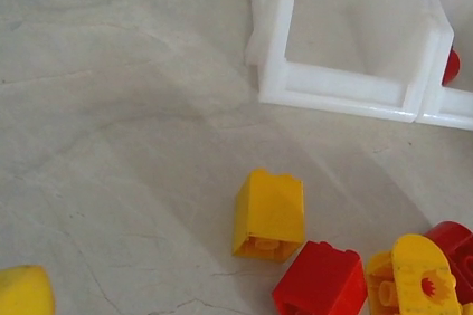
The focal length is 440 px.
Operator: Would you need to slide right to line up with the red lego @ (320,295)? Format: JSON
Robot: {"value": true}
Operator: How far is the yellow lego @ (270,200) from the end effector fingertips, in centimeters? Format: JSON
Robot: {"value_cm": 14.8}
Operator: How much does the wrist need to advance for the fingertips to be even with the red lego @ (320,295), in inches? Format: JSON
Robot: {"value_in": 3.4}
